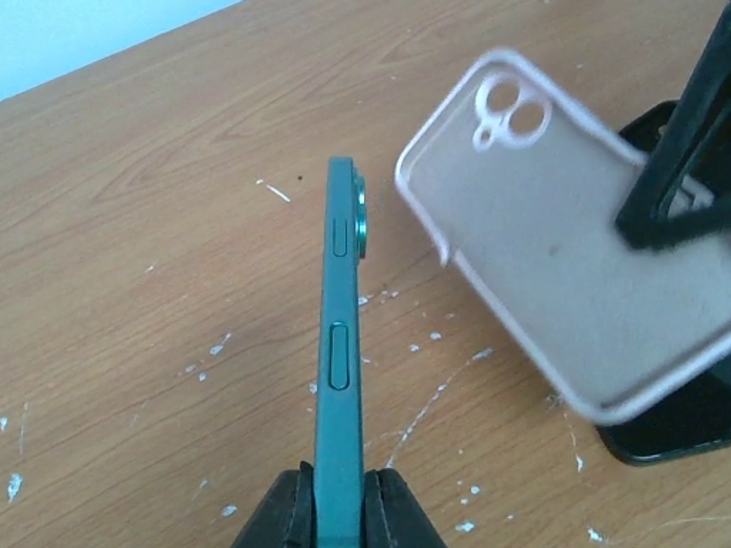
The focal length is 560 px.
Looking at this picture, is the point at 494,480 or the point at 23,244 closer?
the point at 494,480

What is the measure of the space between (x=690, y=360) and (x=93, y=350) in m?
0.277

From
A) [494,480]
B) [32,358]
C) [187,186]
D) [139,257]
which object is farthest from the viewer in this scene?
[187,186]

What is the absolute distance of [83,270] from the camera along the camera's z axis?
0.335 metres

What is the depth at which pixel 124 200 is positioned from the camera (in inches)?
14.69

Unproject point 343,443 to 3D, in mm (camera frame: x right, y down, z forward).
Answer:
(-3, 26, 84)

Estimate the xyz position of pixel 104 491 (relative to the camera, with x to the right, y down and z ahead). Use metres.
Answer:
(-0.119, 0.099, 0.242)

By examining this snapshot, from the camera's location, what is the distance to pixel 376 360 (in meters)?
0.272

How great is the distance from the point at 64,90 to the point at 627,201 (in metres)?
0.470

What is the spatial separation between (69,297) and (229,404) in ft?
0.439

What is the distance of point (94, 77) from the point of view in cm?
48.6

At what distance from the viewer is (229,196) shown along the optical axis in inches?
14.31

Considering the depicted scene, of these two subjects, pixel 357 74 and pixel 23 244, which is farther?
pixel 357 74

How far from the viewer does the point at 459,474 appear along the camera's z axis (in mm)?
233

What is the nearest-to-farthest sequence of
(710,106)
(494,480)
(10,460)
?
1. (710,106)
2. (494,480)
3. (10,460)

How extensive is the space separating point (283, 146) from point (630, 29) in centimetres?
27.1

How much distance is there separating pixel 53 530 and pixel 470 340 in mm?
210

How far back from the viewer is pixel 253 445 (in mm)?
250

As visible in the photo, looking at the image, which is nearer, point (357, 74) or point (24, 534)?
point (24, 534)

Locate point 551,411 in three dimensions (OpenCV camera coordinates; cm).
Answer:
(8.1, 6.0, 24.7)

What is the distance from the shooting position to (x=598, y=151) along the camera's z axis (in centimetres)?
21.7

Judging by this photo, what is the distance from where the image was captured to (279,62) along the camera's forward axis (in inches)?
18.23

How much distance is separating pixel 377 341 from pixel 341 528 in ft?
0.671
